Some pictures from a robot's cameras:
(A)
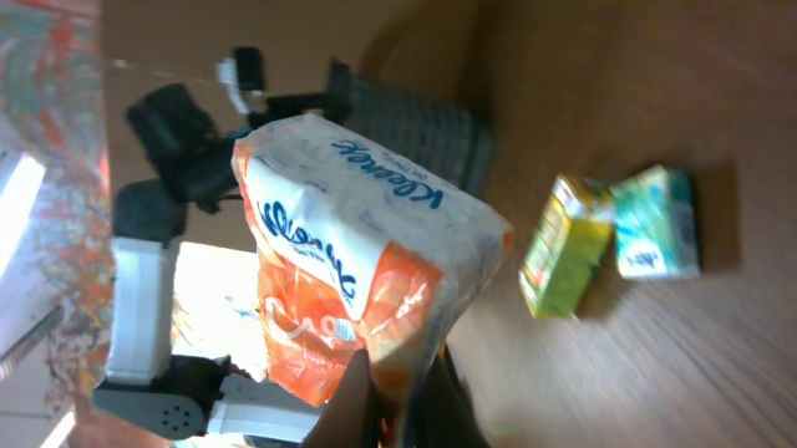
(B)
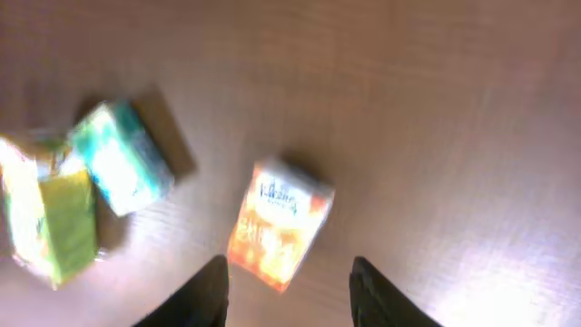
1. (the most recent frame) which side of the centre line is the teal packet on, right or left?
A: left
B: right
A
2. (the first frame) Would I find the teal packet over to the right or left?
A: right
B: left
A
